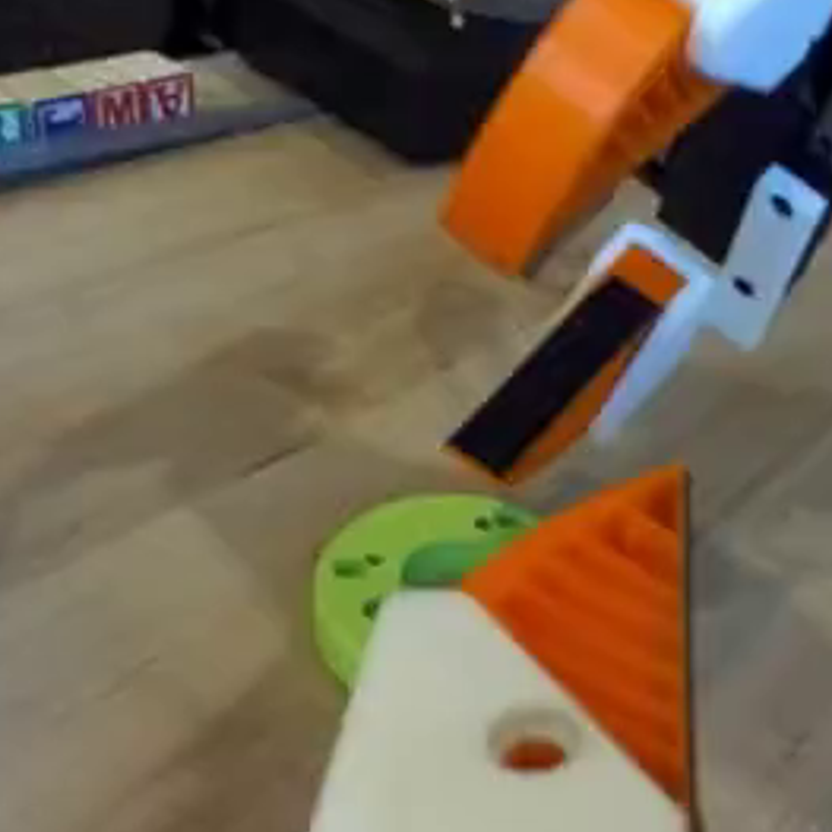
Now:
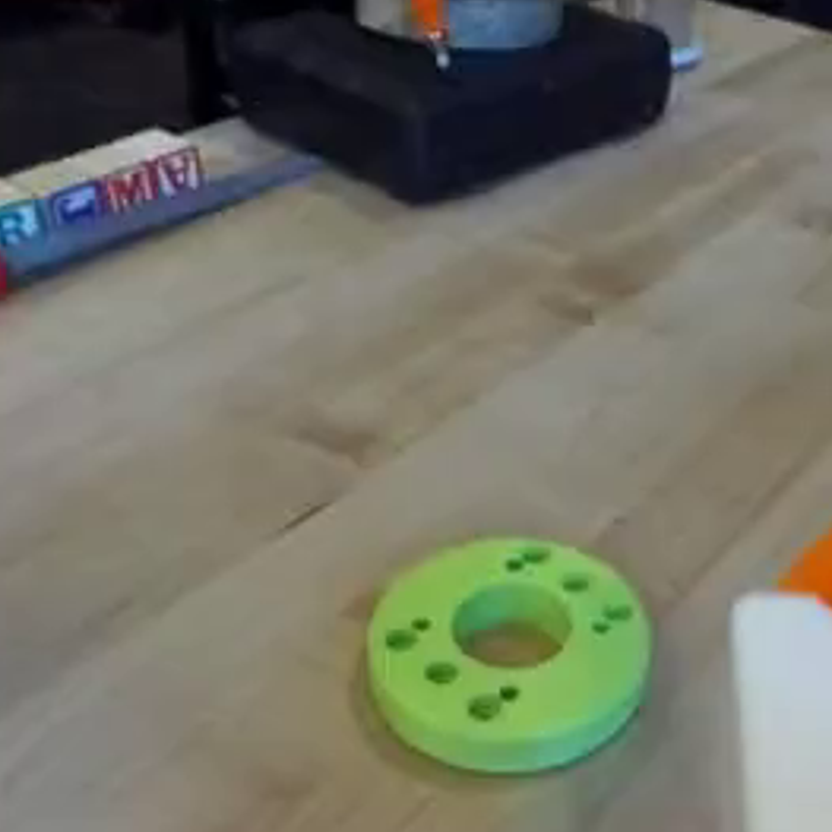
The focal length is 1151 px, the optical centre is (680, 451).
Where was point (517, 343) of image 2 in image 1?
[501, 313]
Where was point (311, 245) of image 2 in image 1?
[300, 189]
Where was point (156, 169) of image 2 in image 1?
[148, 91]
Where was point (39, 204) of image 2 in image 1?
[23, 110]
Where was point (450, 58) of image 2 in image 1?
[464, 21]
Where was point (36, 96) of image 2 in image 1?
[8, 9]
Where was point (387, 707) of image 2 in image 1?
[344, 659]
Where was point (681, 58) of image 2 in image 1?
hidden
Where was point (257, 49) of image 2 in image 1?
out of view
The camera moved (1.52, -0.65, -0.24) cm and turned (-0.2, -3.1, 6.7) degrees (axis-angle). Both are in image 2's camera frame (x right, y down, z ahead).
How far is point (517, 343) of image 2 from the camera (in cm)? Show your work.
Same point in image 1: (501, 313)
Lens distortion: small
With the camera's turn undone = (501, 313) rotated by (0.2, 3.1, -6.7) degrees = (549, 328)
Shift in x = 549 - 517 = 32 px
Pixels from centre = 549 - 680 = -131 px
Depth = (focal length * move right - pixels from centre * move ahead) / shift = (1151 * 1.52 - (-131) * (-0.24)) / 32 = (1749.52 - 31.44) / 32 = 1718.08 / 32 = 53.7 cm
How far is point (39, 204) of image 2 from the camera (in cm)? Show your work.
Same point in image 1: (23, 110)
Lens distortion: small
With the camera's turn undone = (23, 110) rotated by (0.2, 3.1, -6.7) degrees = (68, 189)
Shift in x = 68 - 39 = 29 px
Pixels from centre = 68 - 680 = -612 px
Depth = (focal length * move right - pixels from centre * move ahead) / shift = (1151 * 1.52 - (-612) * (-0.24)) / 29 = (1749.52 - 146.88) / 29 = 1602.64 / 29 = 55.3 cm
